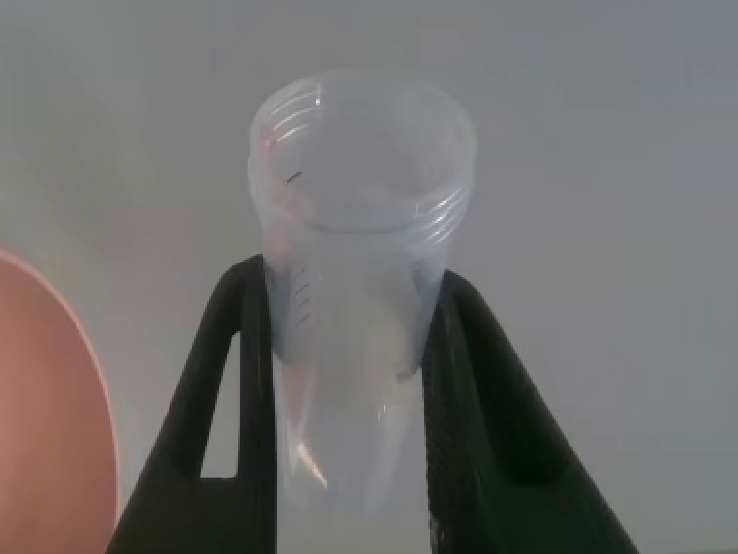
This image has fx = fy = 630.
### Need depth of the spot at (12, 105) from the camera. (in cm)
26.7cm from the camera.

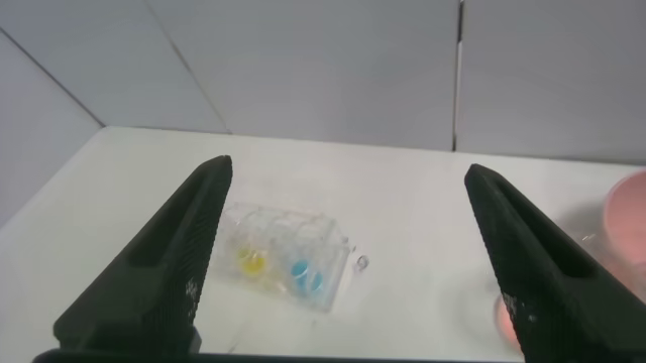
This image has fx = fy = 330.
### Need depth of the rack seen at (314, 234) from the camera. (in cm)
37.2cm from the camera.

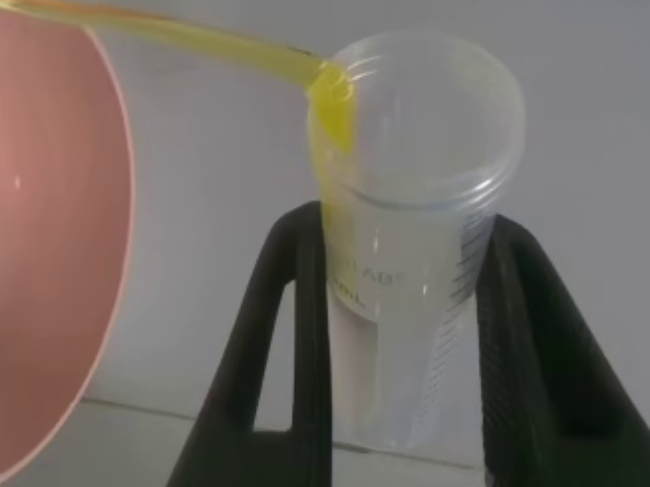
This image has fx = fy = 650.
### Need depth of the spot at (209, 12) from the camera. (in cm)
29.2cm from the camera.

